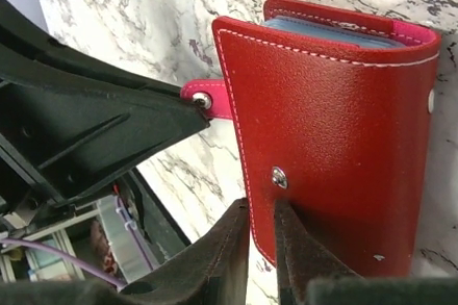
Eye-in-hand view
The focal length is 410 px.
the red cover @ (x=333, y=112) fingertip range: 2 in
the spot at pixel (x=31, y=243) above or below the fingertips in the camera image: below
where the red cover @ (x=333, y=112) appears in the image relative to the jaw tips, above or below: above
